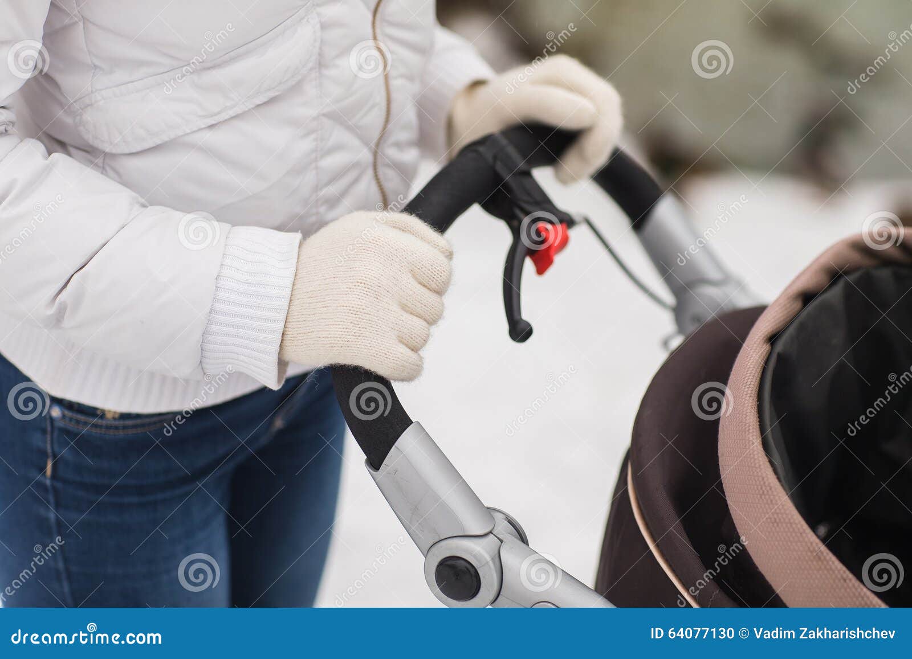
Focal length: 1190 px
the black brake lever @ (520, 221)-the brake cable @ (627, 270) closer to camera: the black brake lever
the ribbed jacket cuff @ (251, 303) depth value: 0.739 m
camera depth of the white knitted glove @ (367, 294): 0.733 m
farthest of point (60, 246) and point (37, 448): point (37, 448)
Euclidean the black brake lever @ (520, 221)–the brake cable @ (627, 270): 0.208 m
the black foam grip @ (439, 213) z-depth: 0.787 m
